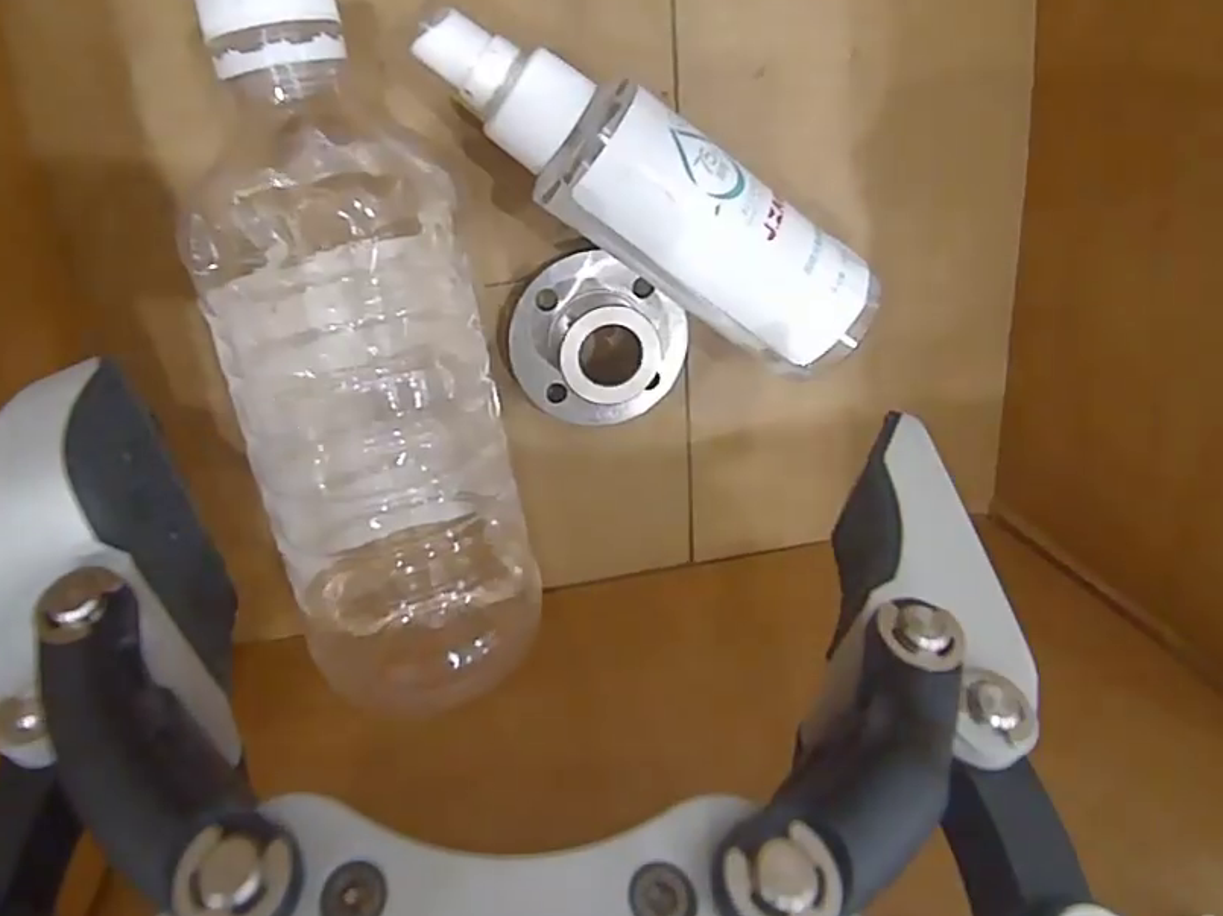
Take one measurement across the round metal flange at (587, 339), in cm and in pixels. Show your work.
Actual size ≈ 5.4 cm
Edge pixels: (524, 286), (659, 399)
Size in pixels = √((659 − 524)² + (399 − 286)²) = 176 px
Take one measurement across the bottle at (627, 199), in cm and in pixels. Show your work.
Actual size ≈ 3.7 cm
Edge pixels: (597, 242), (684, 121)
Size in pixels = √((684 − 597)² + (242 − 121)²) = 149 px
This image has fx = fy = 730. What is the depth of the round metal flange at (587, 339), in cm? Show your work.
Depth = focal length × actual size ÷ size in pixels = 730 × 5.4 ÷ 176 = 22.4 cm
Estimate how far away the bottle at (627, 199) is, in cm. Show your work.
Depth = focal length × actual size ÷ size in pixels = 730 × 3.7 ÷ 149 = 18.1 cm
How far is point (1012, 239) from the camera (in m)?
0.236
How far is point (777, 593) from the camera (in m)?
0.233
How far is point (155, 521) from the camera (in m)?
0.098
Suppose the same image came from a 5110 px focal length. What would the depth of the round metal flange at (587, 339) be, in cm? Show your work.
Depth = focal length × actual size ÷ size in pixels = 5110 × 5.4 ÷ 176 = 156.8 cm
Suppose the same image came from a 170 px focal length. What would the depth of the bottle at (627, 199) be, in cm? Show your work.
Depth = focal length × actual size ÷ size in pixels = 170 × 3.7 ÷ 149 = 4.2 cm
